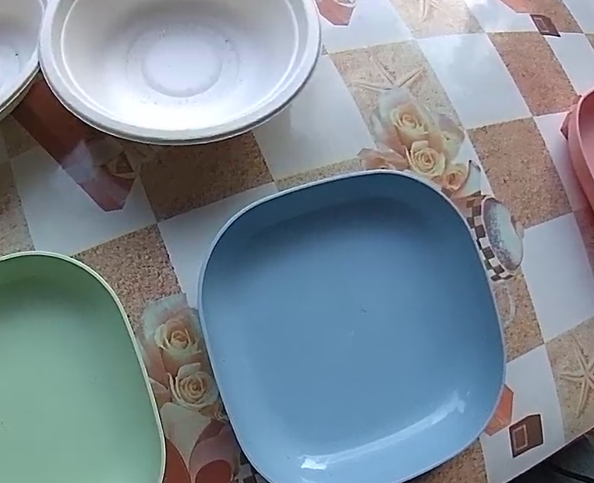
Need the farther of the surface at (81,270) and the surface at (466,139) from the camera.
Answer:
surface at (466,139)
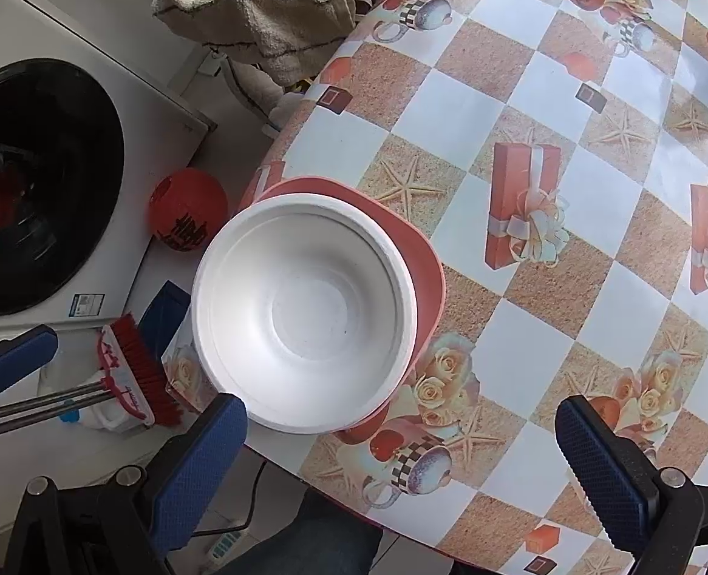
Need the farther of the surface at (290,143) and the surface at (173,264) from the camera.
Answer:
surface at (173,264)
